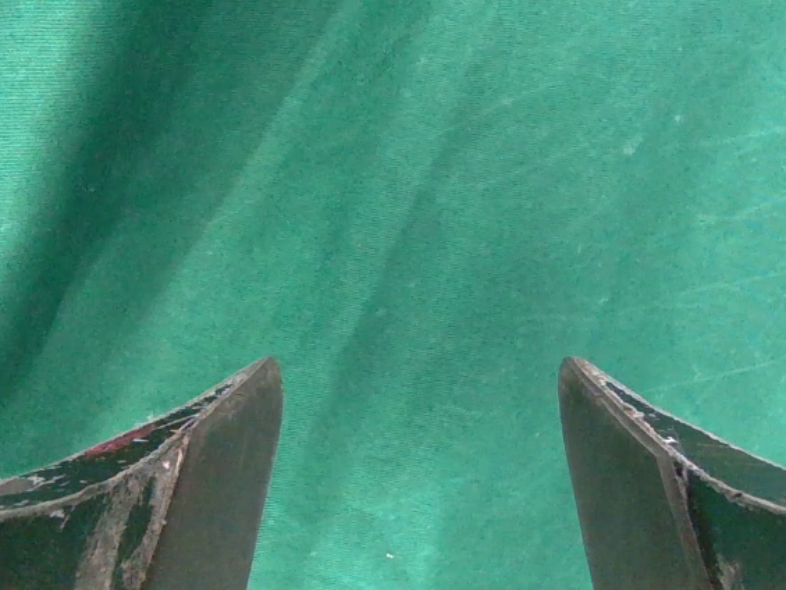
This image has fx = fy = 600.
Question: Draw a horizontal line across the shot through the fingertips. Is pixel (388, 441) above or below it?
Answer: In the shot, pixel (388, 441) is below the fingertips.

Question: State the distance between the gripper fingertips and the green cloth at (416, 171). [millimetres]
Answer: That's about 73mm.

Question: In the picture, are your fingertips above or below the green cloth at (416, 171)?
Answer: The fingertips appear below the green cloth at (416, 171) in the picture.

